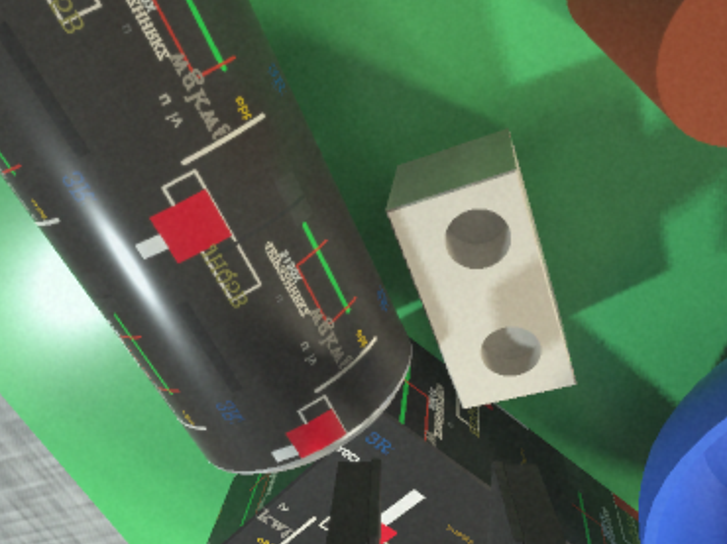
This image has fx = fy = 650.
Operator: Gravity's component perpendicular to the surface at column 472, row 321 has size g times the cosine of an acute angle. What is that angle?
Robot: Around 0°.
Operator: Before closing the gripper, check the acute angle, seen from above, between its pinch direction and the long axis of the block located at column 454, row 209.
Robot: Around 69°.
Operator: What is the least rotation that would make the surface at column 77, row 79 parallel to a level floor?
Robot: Around 17°.
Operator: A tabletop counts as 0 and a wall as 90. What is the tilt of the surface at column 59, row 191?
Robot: Around 12°.
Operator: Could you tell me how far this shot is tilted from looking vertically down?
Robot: Around 29°.
